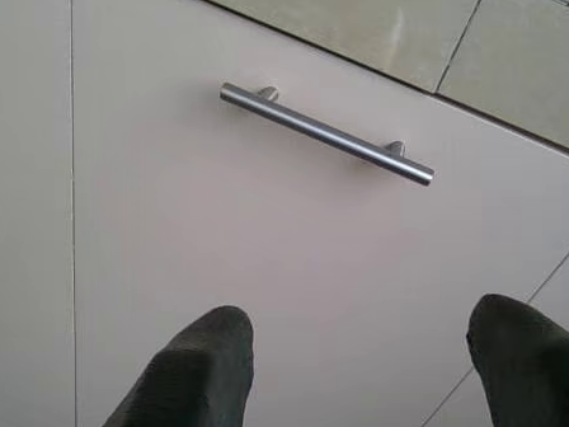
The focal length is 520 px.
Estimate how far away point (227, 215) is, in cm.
42.2
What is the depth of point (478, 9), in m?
0.293
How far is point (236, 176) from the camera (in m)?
0.396
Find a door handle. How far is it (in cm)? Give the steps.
Pixel: (325, 134)
Opposite edges: (223, 83), (433, 174)
Size in pixels = √((433 − 223)² + (174 − 83)²) = 229 px
Actual size ≈ 14.8 cm
Depth = focal length × actual size ÷ size in pixels = 520 × 14.8 ÷ 229 = 33.6 cm
